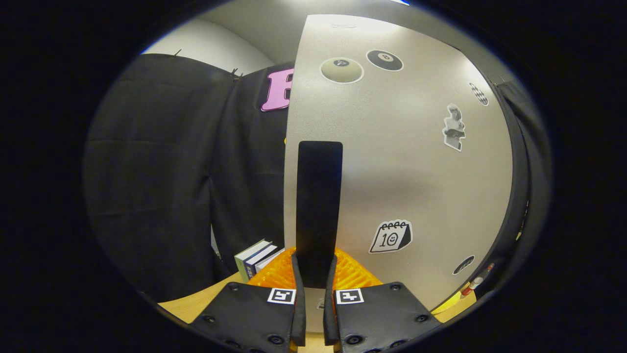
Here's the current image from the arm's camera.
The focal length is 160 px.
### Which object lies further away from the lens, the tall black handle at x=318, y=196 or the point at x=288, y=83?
The point at x=288, y=83.

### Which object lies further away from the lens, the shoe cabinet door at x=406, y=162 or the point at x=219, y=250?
The point at x=219, y=250.

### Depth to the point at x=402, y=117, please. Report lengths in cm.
13.0 cm.

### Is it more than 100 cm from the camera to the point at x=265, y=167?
No.

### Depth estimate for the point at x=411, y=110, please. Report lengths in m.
0.127 m.

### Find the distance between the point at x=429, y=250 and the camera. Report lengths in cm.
13.6 cm.

